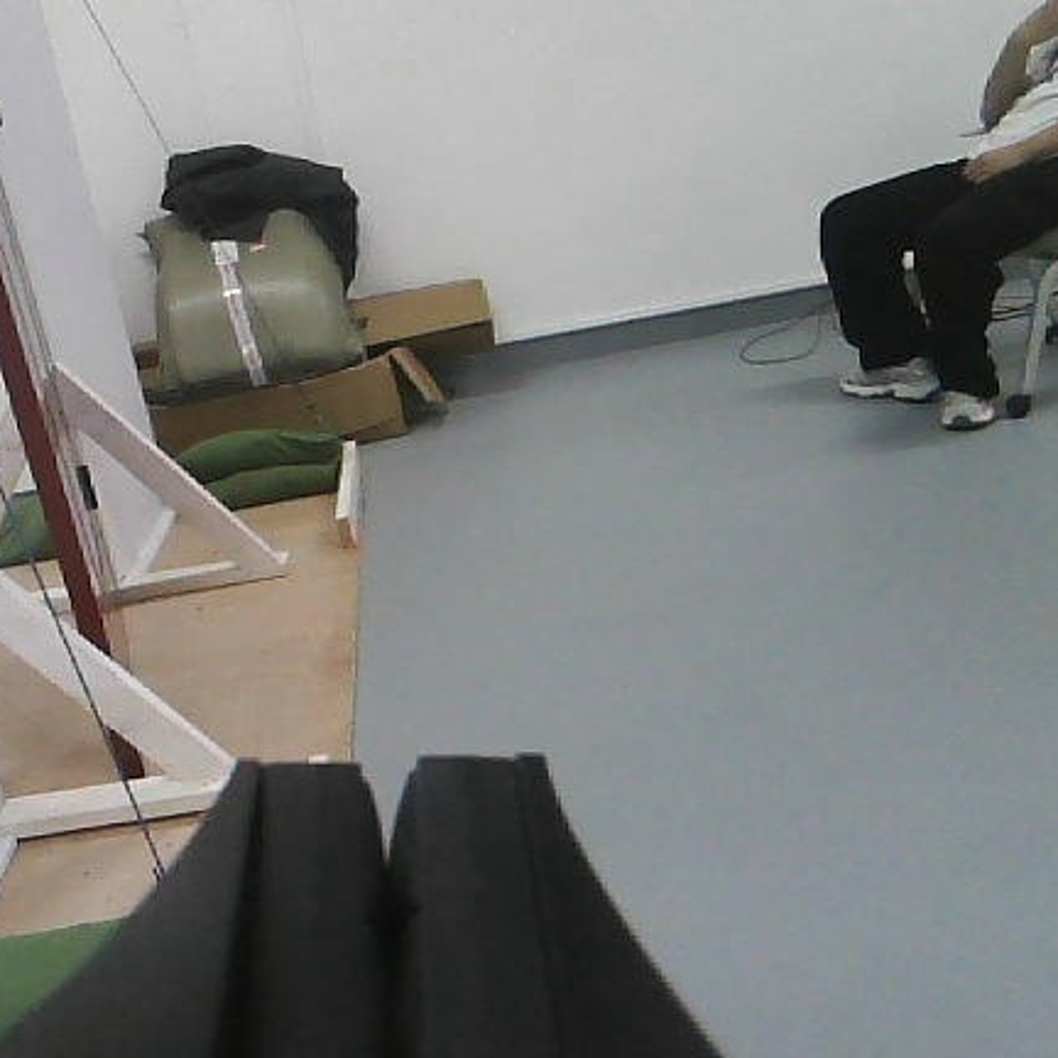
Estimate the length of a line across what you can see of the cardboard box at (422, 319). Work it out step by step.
Actual size: about 22.6 cm
Endpoints: (417, 290), (430, 360)
Size in pixels = sqrt((430 - 417)^2 + (360 - 290)^2) = 71 px
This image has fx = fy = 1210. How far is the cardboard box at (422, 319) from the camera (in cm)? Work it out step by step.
Distance from the camera = focal length * actual size / size in pixels = 1210 * 22.6 / 71 = 385.2 cm
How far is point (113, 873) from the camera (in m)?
1.745
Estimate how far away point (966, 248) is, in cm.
266.6
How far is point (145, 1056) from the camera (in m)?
0.074
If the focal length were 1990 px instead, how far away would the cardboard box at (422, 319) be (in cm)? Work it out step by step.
Distance from the camera = focal length * actual size / size in pixels = 1990 * 22.6 / 71 = 633.4 cm
